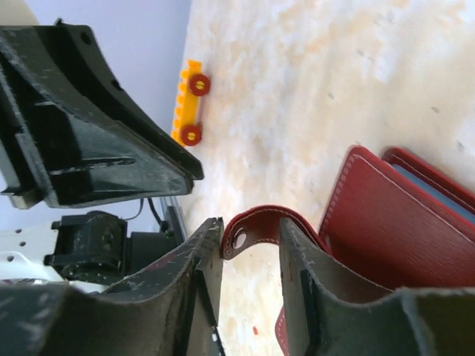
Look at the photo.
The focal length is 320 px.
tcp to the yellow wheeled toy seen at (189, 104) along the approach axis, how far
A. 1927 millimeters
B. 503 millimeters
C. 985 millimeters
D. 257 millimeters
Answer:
D. 257 millimeters
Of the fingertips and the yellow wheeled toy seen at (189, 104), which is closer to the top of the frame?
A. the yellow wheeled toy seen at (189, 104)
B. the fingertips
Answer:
A. the yellow wheeled toy seen at (189, 104)
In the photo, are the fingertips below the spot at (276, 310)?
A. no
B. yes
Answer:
A. no
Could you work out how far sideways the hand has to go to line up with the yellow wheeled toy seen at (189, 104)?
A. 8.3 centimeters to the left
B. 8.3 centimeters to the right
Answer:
A. 8.3 centimeters to the left
